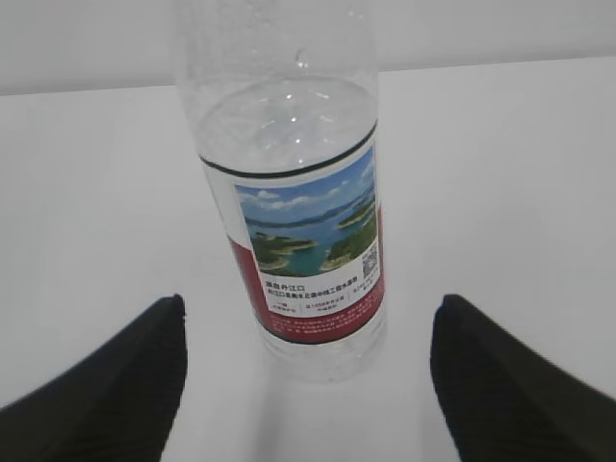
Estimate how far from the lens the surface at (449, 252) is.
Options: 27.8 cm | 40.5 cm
27.8 cm
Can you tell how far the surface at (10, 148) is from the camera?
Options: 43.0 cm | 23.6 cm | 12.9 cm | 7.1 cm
43.0 cm
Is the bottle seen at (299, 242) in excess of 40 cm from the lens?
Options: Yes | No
No
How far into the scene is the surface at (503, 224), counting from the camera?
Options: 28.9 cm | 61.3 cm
28.9 cm
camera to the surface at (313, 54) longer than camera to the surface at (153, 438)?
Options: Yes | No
Yes
